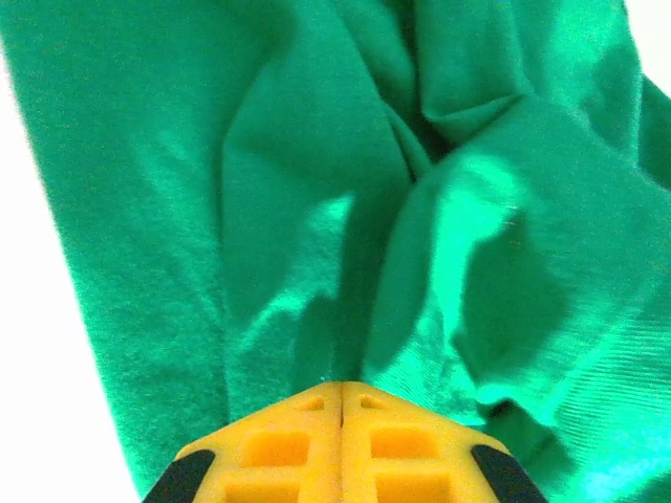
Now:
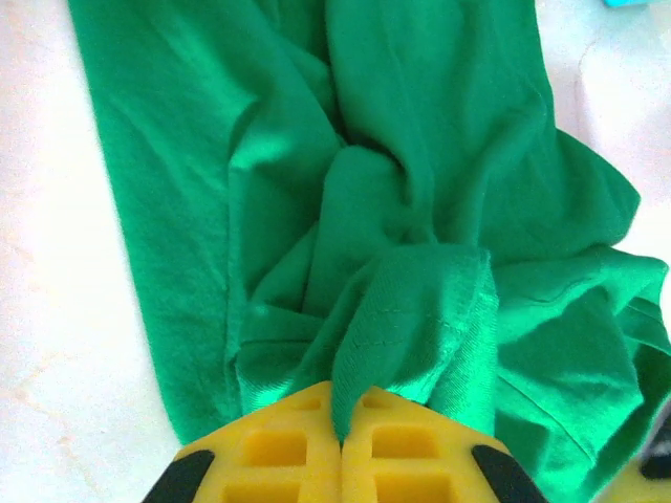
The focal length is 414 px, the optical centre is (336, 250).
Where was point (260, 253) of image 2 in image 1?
[270, 274]
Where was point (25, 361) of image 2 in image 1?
out of view
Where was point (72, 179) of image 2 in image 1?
out of view
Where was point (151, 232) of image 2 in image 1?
[108, 252]
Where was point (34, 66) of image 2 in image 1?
out of view
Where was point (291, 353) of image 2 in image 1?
hidden
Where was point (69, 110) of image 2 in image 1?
out of view
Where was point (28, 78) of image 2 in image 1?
out of view
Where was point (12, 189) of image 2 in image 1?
out of view
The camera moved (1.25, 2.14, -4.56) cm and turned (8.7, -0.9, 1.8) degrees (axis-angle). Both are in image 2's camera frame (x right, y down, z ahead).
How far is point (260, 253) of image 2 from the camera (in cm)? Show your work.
Match in image 1: (270, 274)
Lens distortion: small
Without the rotation = (270, 274) rotated by (-8.7, 0.9, -1.8) degrees = (277, 340)
Disparity in y = 340 - 253 = 87 px
Pixels from centre = 340 - 250 = 90 px
Depth = (focal length * move down - pixels from centre * move ahead) / disparity = (414 * 2.14 - 90 * (-4.56)) / 87 = (885.96 - (-410.4)) / 87 = 1296.36 / 87 = 14.9 cm
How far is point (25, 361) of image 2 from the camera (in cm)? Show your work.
Match in image 1: out of view, so can't triangulate
Depth by eye: about 11.3 cm
